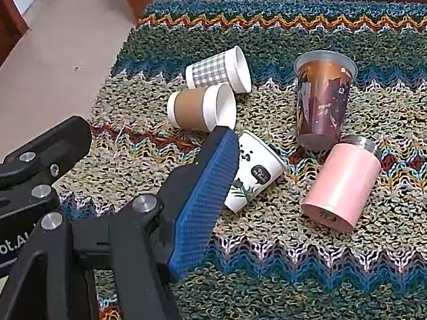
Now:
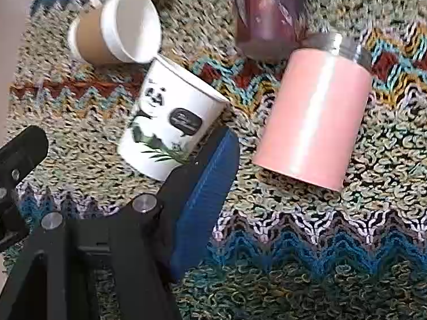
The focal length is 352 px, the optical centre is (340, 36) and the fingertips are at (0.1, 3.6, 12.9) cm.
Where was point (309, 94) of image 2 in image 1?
[343, 169]
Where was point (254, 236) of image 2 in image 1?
[288, 258]
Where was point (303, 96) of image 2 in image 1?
[339, 170]
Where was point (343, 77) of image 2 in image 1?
[365, 162]
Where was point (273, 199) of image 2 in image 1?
[305, 235]
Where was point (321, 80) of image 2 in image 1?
[351, 162]
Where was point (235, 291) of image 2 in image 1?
[266, 294]
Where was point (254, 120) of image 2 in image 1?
[299, 185]
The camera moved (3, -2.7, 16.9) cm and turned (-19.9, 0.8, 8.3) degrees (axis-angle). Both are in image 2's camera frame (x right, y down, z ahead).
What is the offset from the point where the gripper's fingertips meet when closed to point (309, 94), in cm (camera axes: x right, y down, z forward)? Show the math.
Same point in image 1: (343, 169)
Lens distortion: too large to triangulate
Estimated depth ≈ 23.9 cm
Right of the camera = (x − centre x) × depth ÷ focal length = (309 − 340) × 23.9 ÷ 352 = -2.1 cm
Down from the camera = (y − centre y) × depth ÷ focal length = (94 − 36) × 23.9 ÷ 352 = 3.9 cm
Offset = (right, down, depth) − fingertips = (-2.1, 3.9, 23.9) − (0.1, 3.6, 12.9) = (-2.2, 0.3, 11.0) cm
Between the fingers? no
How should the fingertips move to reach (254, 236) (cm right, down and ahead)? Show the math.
Same point in image 1: (288, 258)
Lens distortion: too large to triangulate
Estimated depth ≈ 23.8 cm
Right of the camera ≈ -6.7 cm
Down from the camera ≈ 15.7 cm
Offset = (right, down, depth) − fingertips = (-6.7, 15.7, 23.8) − (0.1, 3.6, 12.9) = (-6.8, 12.1, 10.9) cm
Between the fingers? no
